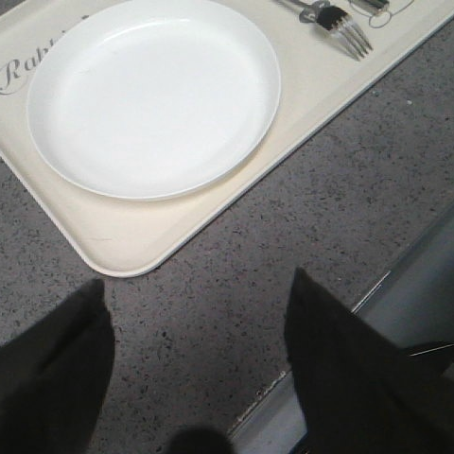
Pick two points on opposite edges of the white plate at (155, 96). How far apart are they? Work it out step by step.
True span ≈ 18.2 cm
Edges: (27, 99), (278, 99)
Span in pixels = 278 − 27 = 251 px
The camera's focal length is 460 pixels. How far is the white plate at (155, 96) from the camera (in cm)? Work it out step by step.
Distance from the camera = focal length × true span ÷ span in pixels = 460 × 18.2 ÷ 251 = 33.4 cm
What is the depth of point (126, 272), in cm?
28.6
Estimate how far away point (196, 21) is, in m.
0.375
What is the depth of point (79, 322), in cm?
9.4
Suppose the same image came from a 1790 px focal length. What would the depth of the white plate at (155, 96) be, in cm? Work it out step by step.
Distance from the camera = focal length × true span ÷ span in pixels = 1790 × 18.2 ÷ 251 = 129.8 cm
